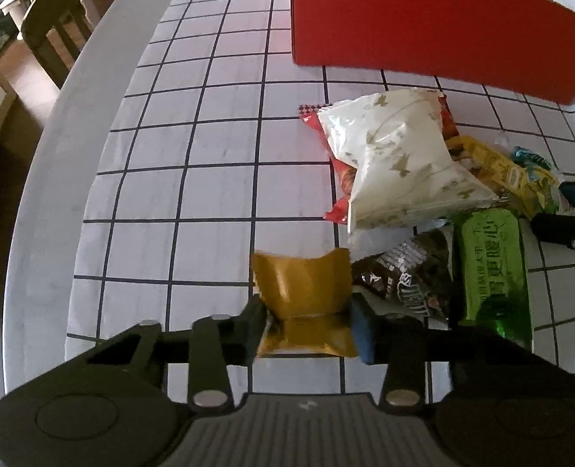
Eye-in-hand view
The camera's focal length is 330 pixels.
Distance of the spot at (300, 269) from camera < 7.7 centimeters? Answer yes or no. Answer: No
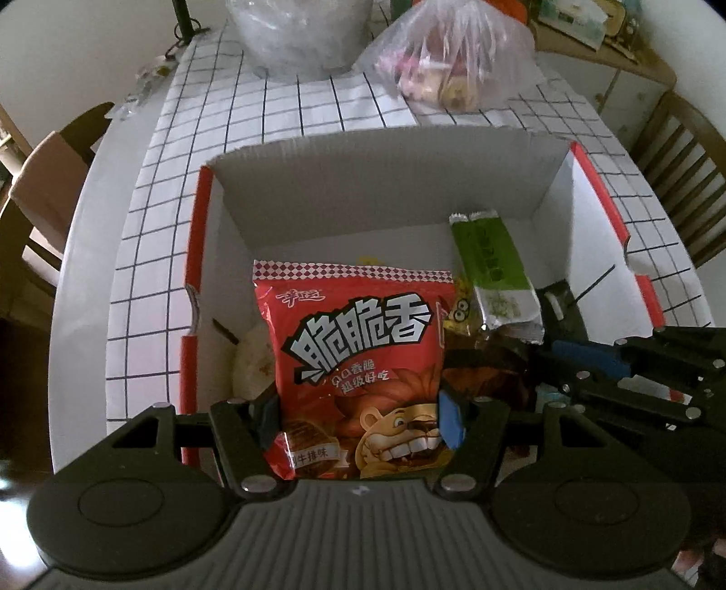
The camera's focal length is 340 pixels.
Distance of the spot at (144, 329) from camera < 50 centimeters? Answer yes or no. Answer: Yes
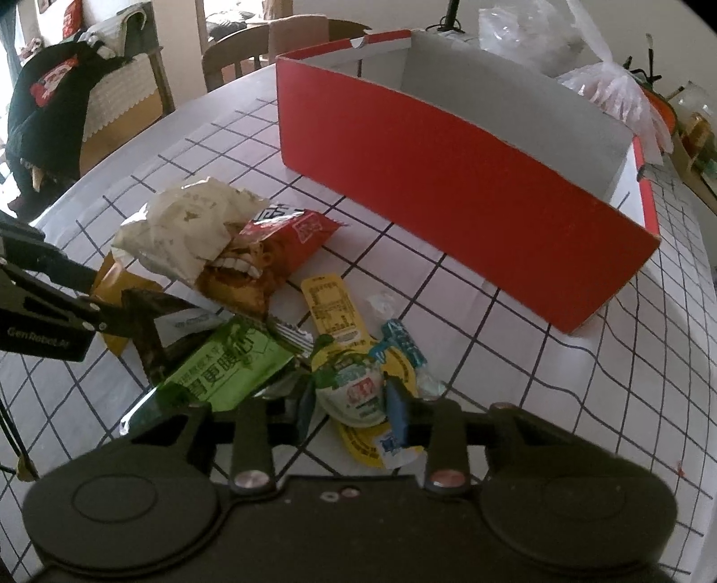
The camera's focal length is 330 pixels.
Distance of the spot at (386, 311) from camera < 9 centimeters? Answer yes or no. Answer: No
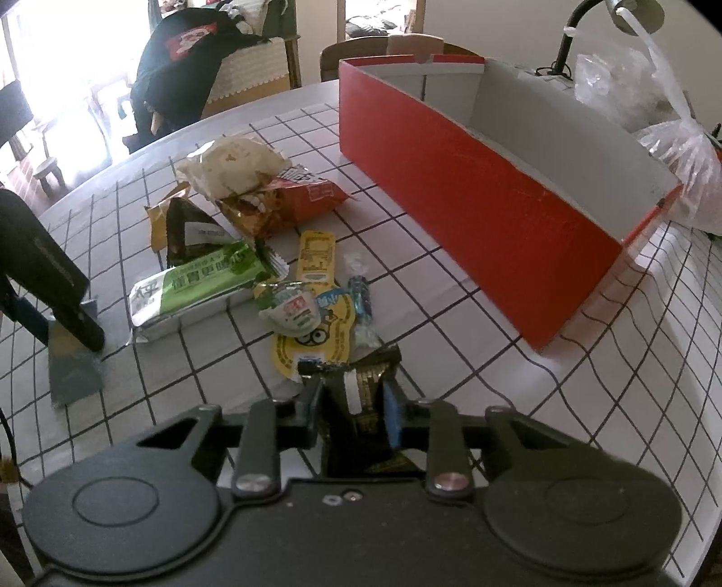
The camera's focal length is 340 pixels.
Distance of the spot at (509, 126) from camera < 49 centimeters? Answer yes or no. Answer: Yes
